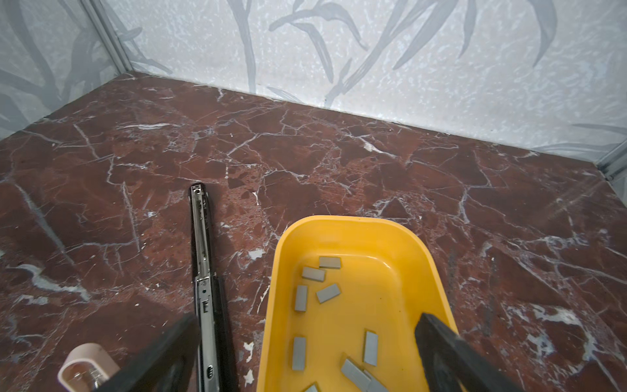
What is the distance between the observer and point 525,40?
382 mm

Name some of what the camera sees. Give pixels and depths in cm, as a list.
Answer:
- staples (328,293): 26.1 cm

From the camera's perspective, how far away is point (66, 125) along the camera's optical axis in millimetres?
450

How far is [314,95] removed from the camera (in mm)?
551

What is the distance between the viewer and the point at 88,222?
1.042ft

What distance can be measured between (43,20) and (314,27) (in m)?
0.586

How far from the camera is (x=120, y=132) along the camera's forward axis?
44.4 centimetres

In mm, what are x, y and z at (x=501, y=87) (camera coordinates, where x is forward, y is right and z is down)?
(435, 387, -203)

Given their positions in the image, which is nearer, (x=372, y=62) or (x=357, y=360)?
(x=357, y=360)

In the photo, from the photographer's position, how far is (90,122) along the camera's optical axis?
45.9 cm

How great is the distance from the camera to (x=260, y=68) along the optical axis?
544mm

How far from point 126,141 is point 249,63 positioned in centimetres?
31.5

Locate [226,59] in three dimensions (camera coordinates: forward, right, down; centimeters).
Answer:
(55.3, -19.8, -32.3)

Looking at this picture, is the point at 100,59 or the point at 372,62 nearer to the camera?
the point at 372,62

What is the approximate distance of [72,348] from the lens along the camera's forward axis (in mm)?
228

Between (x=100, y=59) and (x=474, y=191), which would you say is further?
(x=100, y=59)

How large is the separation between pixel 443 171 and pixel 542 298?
0.705 ft

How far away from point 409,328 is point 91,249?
0.408 m
